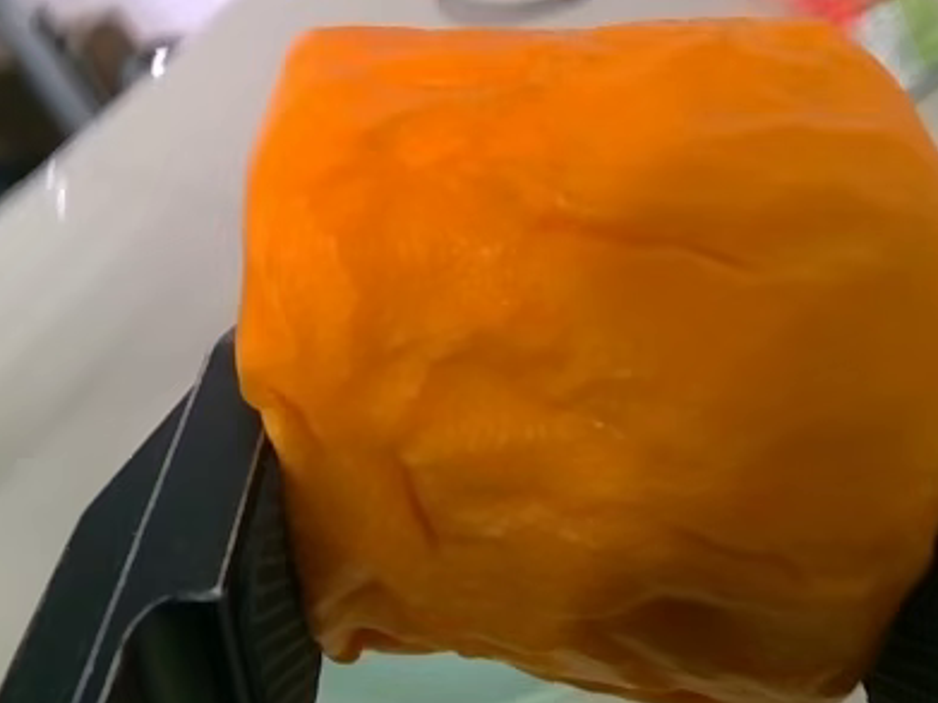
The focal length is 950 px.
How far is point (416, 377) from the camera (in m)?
0.06
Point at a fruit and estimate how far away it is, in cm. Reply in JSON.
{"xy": [612, 413], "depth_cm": 5.8}
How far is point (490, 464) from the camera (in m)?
0.06
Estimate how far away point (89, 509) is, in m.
0.06
